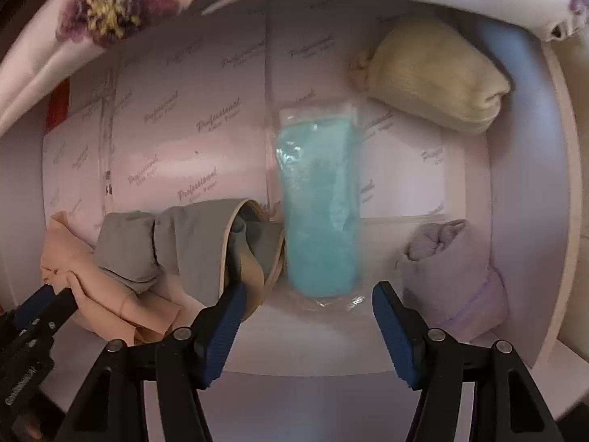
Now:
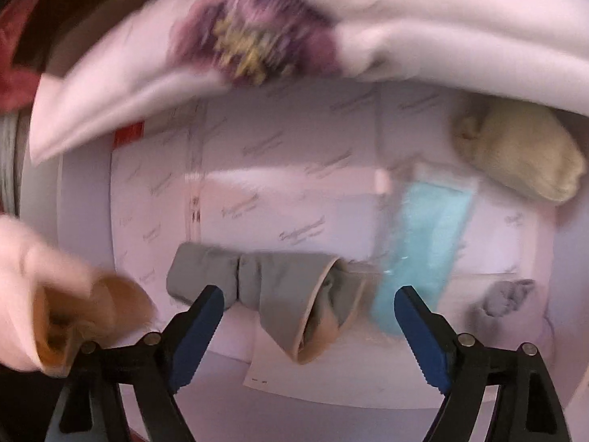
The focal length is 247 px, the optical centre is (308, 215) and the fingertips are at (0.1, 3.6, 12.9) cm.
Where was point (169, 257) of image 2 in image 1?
[91, 228]
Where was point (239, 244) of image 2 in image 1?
[147, 208]
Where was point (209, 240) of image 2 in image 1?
[122, 209]
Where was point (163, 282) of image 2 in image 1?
[88, 256]
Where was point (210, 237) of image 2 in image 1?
[122, 206]
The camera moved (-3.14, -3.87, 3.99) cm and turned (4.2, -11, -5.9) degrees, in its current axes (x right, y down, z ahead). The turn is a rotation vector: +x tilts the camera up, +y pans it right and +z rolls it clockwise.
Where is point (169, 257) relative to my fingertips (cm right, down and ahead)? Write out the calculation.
In image 1: (91, 228)
Lens distortion: too large to triangulate
Estimated depth ≈ 26.8 cm
Right of the camera ≈ -17.3 cm
Down from the camera ≈ 5.2 cm
From the fingertips = (right, down, depth) - fingertips = (-17.3, 5.2, 26.8) - (0.1, 3.6, 12.9) = (-17.4, 1.6, 13.9) cm
Would closing now pinch that exact spot? no
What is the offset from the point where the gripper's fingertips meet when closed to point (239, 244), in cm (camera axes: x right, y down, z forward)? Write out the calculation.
In image 1: (147, 208)
Lens distortion: too large to triangulate
Estimated depth ≈ 24.4 cm
Right of the camera ≈ -7.0 cm
Down from the camera ≈ 3.0 cm
From the fingertips = (right, down, depth) - fingertips = (-7.0, 3.0, 24.4) - (0.1, 3.6, 12.9) = (-7.1, -0.6, 11.5) cm
Would closing now pinch that exact spot? no
